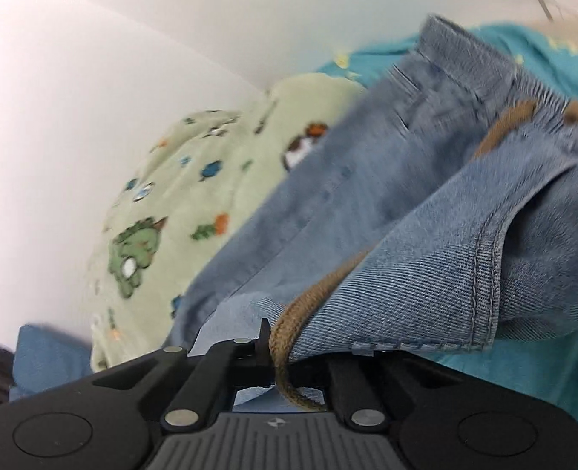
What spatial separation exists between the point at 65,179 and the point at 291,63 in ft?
2.832

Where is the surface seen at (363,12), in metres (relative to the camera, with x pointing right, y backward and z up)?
(0.142, -0.472, 0.415)

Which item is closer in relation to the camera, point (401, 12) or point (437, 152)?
point (437, 152)

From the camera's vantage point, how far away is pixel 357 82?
469 millimetres

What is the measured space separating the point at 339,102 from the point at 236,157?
0.250m

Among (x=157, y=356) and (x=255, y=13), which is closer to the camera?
(x=157, y=356)

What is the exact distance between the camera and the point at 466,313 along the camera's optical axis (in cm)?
7.8

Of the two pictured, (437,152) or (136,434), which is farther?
(437,152)

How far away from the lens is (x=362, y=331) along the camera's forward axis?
0.083 metres

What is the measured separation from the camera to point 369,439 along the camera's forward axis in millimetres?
48

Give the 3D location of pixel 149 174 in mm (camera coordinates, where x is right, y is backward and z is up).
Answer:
(-421, -885, 188)

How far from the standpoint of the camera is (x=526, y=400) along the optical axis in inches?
1.95

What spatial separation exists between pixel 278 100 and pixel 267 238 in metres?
0.280

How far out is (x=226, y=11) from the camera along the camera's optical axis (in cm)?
66.0

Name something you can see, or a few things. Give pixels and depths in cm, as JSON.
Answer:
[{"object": "brown drawstring", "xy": [297, 312], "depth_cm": 9.2}]

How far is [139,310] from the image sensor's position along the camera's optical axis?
0.578 metres

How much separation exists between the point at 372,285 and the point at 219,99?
116.1 cm

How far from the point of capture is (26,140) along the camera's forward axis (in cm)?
82.1
